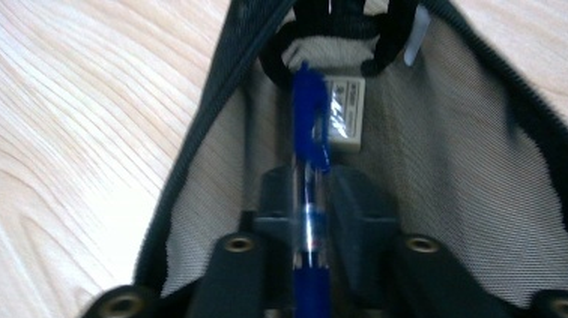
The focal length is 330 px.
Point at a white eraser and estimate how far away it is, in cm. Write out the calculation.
Position in the image: (346, 113)
Opposite edges: (345, 77), (345, 150)
Size in pixels = 150 - 77 = 73 px
Actual size: about 3.2 cm
Depth = focal length * actual size / size in pixels = 330 * 3.2 / 73 = 14.5 cm
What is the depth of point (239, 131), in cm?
16.1
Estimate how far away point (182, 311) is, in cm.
6.6
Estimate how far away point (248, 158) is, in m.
0.156
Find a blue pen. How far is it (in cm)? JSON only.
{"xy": [308, 105], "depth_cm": 12.5}
